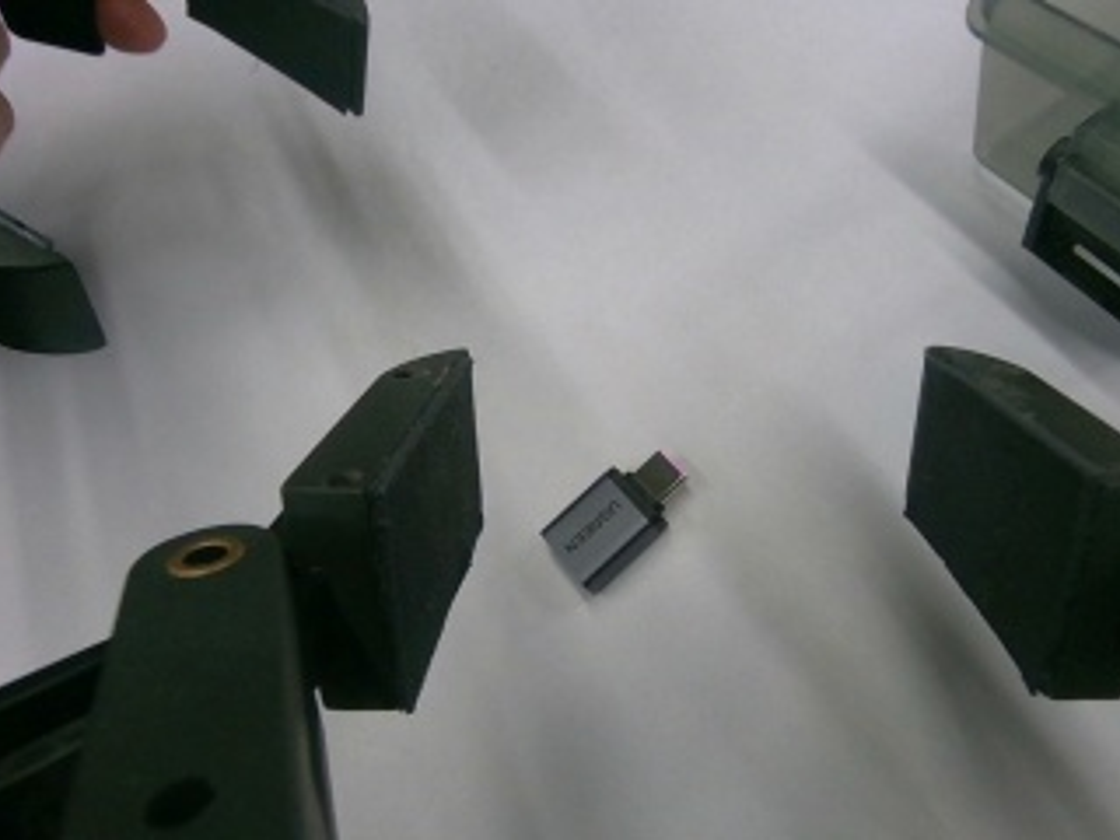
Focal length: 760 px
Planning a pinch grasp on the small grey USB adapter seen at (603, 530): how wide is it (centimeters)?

1.4 centimeters.

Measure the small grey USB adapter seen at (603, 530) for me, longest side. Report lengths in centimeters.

2.6 centimeters.

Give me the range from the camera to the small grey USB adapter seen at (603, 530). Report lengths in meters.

0.132 meters.

